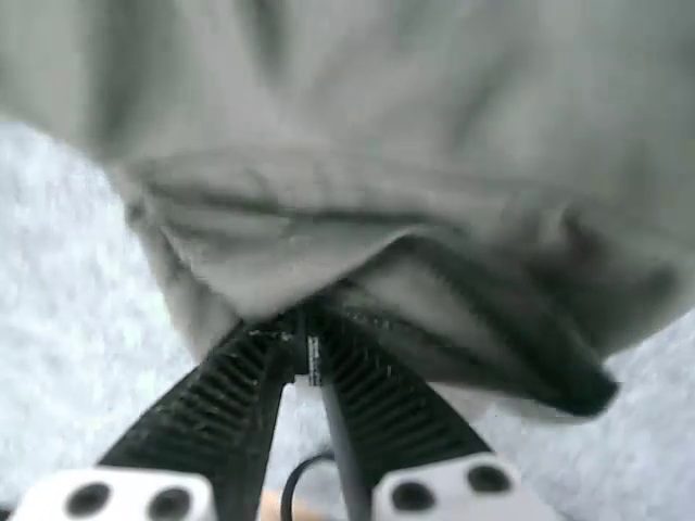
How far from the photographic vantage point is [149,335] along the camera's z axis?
147 mm

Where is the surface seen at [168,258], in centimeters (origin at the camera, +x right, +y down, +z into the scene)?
(-4.5, 0.1, 12.9)

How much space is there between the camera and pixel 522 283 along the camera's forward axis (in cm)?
12.3

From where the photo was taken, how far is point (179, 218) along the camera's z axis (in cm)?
12.1

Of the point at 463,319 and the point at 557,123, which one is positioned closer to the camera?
the point at 557,123

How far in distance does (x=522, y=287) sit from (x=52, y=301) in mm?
130

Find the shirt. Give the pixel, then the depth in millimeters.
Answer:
(434, 130), 104 millimeters

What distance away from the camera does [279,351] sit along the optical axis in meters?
0.115

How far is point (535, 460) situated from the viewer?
0.163 m

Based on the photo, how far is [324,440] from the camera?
164mm

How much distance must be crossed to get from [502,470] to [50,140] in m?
0.120

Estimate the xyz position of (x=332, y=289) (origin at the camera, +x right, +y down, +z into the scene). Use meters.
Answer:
(-0.002, 0.009, 0.128)

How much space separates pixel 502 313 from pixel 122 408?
0.125 m

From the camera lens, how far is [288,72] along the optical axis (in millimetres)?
99

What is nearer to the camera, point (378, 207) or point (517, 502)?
point (517, 502)

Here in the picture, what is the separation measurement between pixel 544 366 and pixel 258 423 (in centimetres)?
8.1

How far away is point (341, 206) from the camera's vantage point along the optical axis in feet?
0.381

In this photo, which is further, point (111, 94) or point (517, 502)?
point (111, 94)
